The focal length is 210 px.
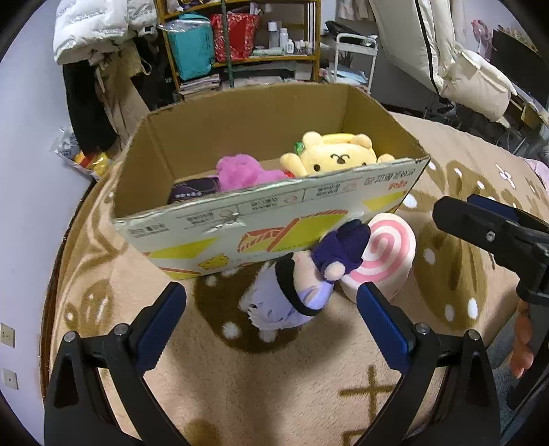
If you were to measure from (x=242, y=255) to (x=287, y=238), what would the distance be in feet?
0.14

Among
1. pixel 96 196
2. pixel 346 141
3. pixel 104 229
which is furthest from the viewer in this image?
pixel 96 196

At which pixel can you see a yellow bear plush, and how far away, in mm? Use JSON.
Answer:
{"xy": [338, 154], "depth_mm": 184}

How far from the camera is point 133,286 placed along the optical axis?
0.19m

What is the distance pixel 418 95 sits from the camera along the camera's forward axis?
1059mm

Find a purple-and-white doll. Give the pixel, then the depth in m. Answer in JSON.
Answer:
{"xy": [309, 284], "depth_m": 0.139}

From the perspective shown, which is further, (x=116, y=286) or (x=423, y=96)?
(x=423, y=96)

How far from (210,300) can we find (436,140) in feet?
1.79

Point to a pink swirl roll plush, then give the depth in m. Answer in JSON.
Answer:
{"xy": [381, 255], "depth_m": 0.151}

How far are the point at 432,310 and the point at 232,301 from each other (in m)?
0.21

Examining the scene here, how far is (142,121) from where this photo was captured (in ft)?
0.55

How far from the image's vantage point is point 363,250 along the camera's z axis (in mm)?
138

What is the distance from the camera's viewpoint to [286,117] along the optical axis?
9.09 inches

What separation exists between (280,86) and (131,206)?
18.9 centimetres

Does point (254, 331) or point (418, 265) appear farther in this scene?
point (418, 265)

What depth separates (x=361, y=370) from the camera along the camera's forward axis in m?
0.15

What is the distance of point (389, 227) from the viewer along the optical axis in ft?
0.53

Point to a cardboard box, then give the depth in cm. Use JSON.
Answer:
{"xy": [240, 220], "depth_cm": 13.3}

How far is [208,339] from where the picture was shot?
168mm

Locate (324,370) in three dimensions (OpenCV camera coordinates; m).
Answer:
(0.047, 0.130, 0.150)

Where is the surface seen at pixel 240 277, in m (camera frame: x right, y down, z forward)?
(-0.030, 0.052, 0.199)
